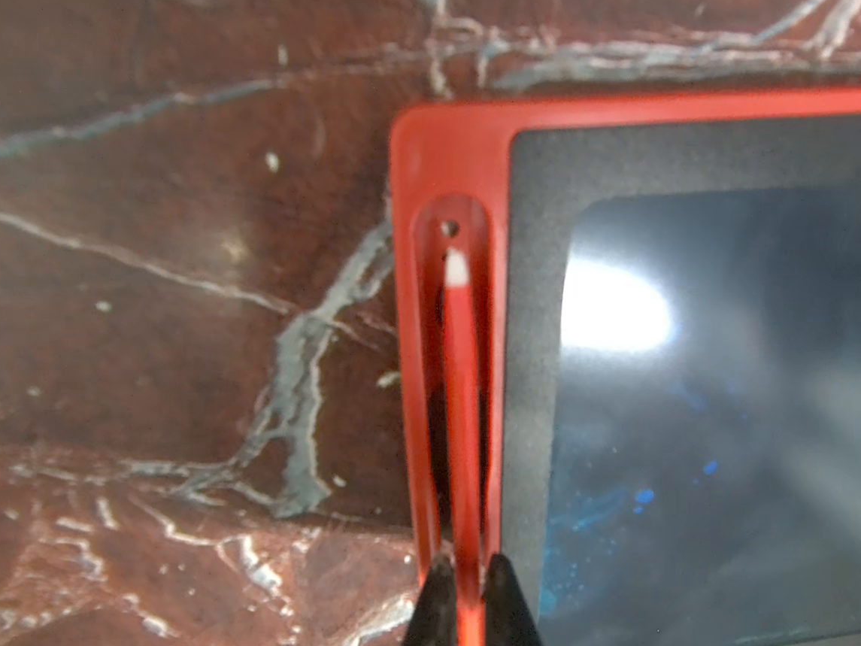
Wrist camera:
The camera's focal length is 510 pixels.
Projected onto the approach axis, the distance from the fingertips to the black-screened writing tablet at <844, 425> comes to 0.014 m.
Measured from the fingertips in the gripper frame, the red stylus at <460, 402> lies 0.001 m to the left, 0.039 m up and 0.001 m back.
The left/right gap between the gripper fingers and the black-screened writing tablet at <844, 425> measures 0.073 m to the right.
